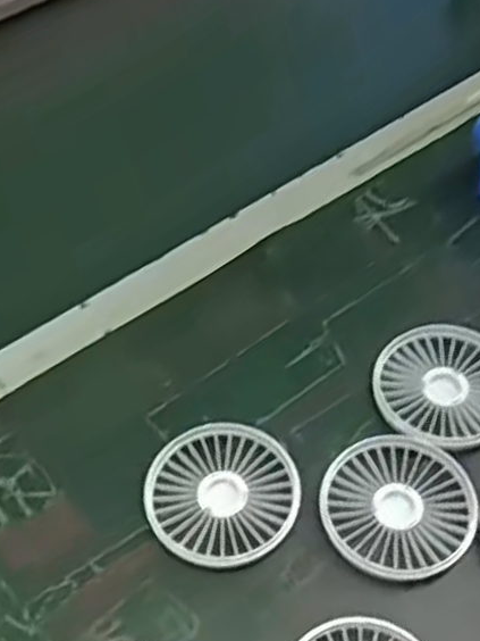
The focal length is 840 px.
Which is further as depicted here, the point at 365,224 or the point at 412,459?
the point at 365,224

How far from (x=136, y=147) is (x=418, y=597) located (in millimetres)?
684

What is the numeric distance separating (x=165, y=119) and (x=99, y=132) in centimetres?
7.7

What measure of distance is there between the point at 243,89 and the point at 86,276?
0.922 feet

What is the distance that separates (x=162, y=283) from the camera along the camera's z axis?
1.958 ft

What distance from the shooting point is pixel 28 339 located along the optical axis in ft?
1.887

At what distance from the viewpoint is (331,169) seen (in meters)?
0.659

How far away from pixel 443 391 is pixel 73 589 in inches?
9.97

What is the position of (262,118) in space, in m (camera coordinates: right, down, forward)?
(0.026, -0.226, 0.989)

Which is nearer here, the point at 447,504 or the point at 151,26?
the point at 447,504

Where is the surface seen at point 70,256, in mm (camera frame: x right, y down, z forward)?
(-200, -74, 1014)

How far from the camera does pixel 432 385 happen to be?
52.4 centimetres

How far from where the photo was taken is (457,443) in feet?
1.617

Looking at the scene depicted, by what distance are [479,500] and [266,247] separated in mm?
235

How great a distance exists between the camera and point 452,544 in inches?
17.97

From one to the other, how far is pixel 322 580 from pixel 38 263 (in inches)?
25.80

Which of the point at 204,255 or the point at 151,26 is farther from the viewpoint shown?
the point at 151,26

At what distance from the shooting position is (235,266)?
0.592 meters

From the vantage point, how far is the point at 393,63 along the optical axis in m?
0.910

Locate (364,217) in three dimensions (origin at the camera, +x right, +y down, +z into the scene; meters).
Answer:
(0.091, -0.073, 0.620)

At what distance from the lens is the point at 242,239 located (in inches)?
23.67

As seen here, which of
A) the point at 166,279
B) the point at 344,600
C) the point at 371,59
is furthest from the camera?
the point at 371,59

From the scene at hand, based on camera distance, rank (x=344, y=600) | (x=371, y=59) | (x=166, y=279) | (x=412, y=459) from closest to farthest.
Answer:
(x=344, y=600) → (x=412, y=459) → (x=166, y=279) → (x=371, y=59)
